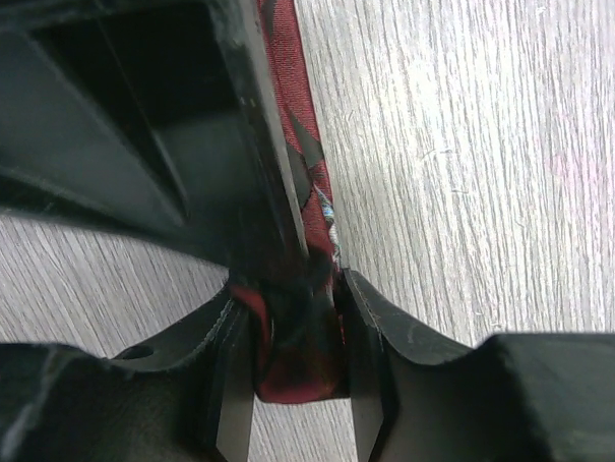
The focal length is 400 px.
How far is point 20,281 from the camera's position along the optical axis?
0.513 feet

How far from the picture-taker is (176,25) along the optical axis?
0.05m

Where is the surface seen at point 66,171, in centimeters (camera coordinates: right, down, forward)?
(-4.4, -1.1, 7.3)

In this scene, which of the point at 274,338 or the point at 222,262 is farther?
the point at 274,338

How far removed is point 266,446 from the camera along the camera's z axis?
6.97 inches

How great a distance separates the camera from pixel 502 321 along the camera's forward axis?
155mm

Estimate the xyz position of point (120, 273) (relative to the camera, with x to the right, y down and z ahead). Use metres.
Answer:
(-0.072, 0.016, 0.154)

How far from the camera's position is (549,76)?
0.13 metres

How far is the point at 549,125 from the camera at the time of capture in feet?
0.44

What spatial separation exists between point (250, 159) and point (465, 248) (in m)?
0.10

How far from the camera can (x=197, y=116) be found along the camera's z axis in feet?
0.21

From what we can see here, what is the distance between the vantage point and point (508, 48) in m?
0.13

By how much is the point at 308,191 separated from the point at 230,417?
7.2 cm

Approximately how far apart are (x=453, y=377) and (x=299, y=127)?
10.1cm

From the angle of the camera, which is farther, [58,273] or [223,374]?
[58,273]

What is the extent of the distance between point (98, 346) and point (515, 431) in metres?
0.17

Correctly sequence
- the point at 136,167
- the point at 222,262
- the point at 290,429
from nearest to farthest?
1. the point at 136,167
2. the point at 222,262
3. the point at 290,429
